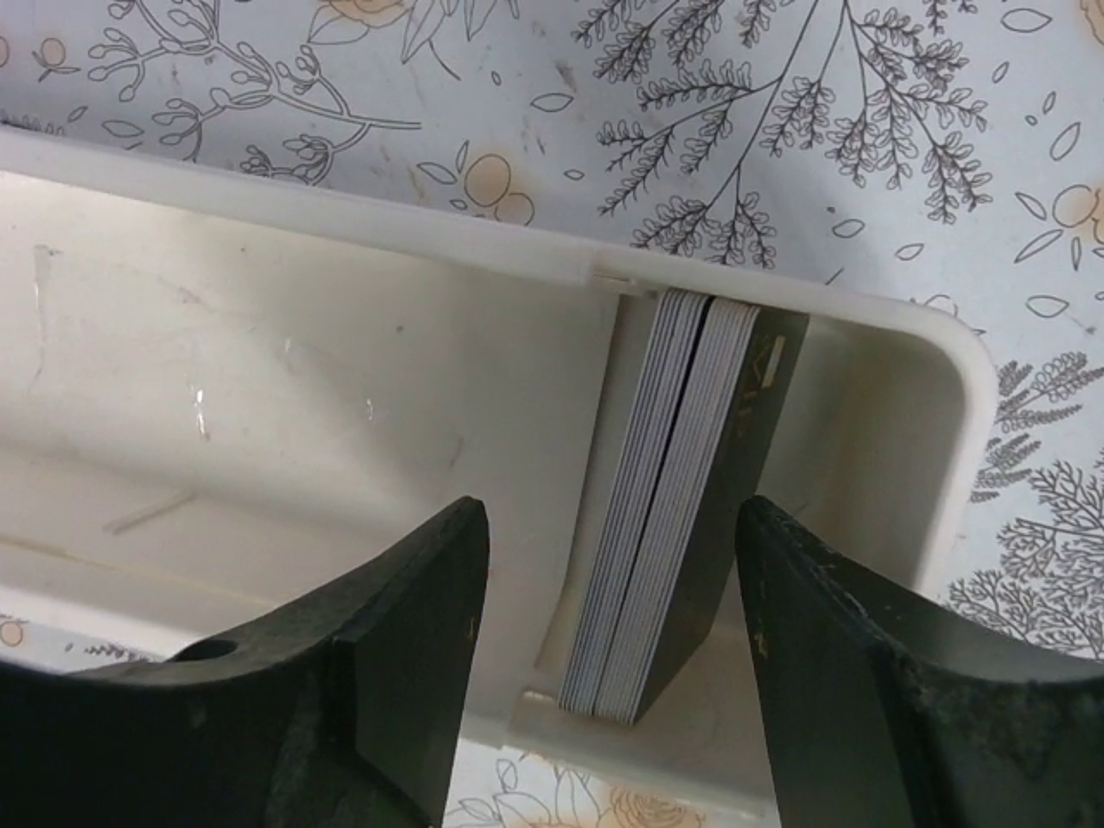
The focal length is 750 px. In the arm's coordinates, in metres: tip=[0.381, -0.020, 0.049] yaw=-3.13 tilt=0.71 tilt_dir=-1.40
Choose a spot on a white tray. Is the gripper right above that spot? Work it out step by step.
White tray: at (218, 363)
Going straight down, the gripper lands at: (610, 514)
Gap right in the image ≈ -0.113 m
Gap up in the image ≈ 0.025 m
Image right, in the arm's axes = (cos(yaw), sin(yaw)) = (cos(-3.13), sin(-3.13)) = (-1.000, -0.012)
Image up, in the arm's axes = (-sin(yaw), cos(yaw)) = (0.012, -1.000)
Move = gap right × image right + gap up × image up = -0.113 × (-1.000, -0.012) + 0.025 × (0.012, -1.000) = (0.113, -0.024) m
Goal = tip + move = (0.381, -0.020) + (0.113, -0.024) = (0.494, -0.044) m
Length of the move = √(0.113² + (-0.024)²) = 0.116 m
Lined up (within 0.02 m)? 0.116 ≥ 0.02, so no
